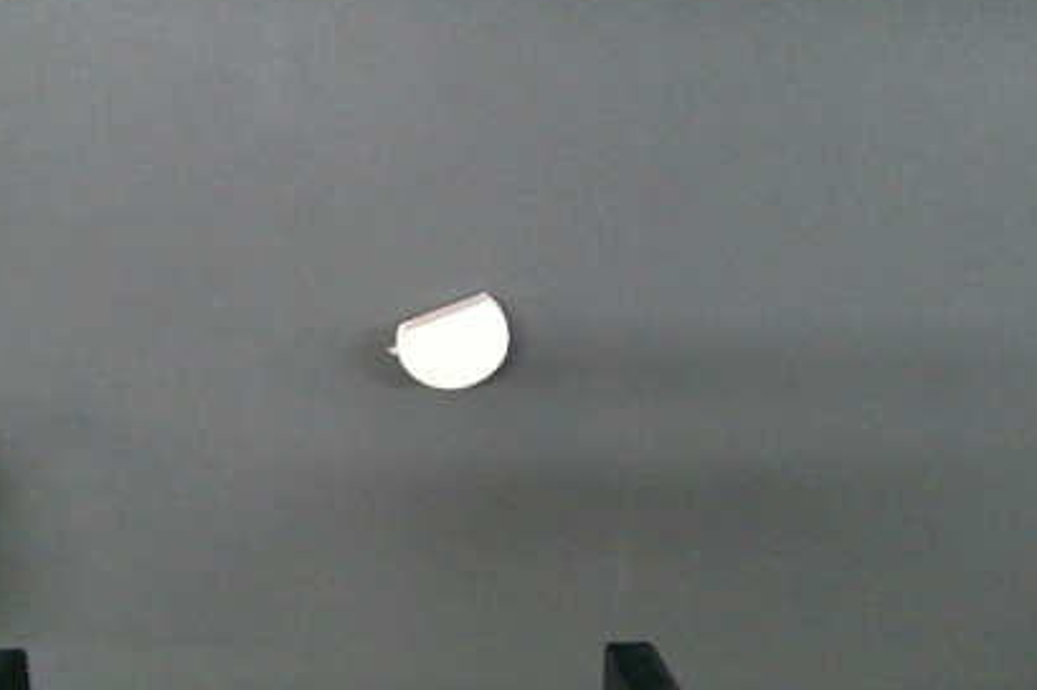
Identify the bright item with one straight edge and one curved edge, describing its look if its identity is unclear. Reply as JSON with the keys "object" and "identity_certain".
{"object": "small white D-shaped piece with a tiny nub on one side", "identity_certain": false}

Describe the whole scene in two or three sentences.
A single small white, roughly D-shaped object lies on a plain grey surface, with soft shadows around it. Two dark tips, probably the gripper's fingers, show at the bottom edge of the view. Nothing else is on the visible part of the surface.

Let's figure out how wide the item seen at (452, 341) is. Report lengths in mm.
64

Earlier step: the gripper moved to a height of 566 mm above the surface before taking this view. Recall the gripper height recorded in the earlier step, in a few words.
566 mm

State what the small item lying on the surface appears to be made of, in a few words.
Probably plastic

